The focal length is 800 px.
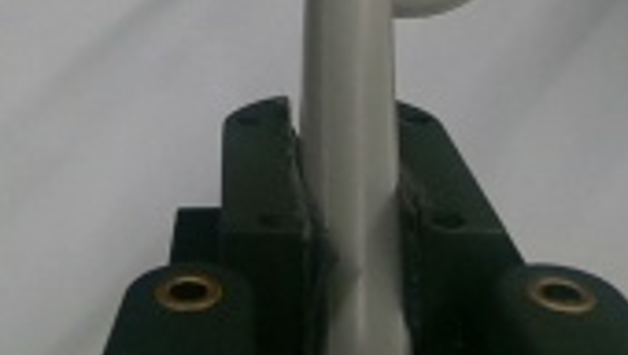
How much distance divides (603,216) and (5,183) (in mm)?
222

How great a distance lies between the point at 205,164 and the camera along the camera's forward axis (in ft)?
1.01

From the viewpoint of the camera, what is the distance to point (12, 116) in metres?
0.32

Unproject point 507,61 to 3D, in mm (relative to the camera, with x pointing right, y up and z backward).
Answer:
(79, 49, -335)

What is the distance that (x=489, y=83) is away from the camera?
0.33 m

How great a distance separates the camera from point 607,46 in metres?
0.34

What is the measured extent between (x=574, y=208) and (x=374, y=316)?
236 millimetres

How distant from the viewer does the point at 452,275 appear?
8.0 centimetres

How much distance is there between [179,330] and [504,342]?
2.7 centimetres

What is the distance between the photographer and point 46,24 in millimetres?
341

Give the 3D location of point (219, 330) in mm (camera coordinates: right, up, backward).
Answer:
(-8, -13, -68)

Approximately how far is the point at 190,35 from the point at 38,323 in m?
0.14

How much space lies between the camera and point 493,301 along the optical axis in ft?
0.24

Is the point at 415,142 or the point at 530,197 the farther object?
the point at 530,197

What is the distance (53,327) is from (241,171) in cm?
20.5

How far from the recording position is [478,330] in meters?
0.07

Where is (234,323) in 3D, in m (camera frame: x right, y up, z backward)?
(-0.007, -0.012, -0.070)

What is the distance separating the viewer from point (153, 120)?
1.039ft

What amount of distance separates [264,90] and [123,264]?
0.09 metres

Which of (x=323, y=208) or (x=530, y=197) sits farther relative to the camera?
(x=530, y=197)

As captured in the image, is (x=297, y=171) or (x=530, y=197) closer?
(x=297, y=171)
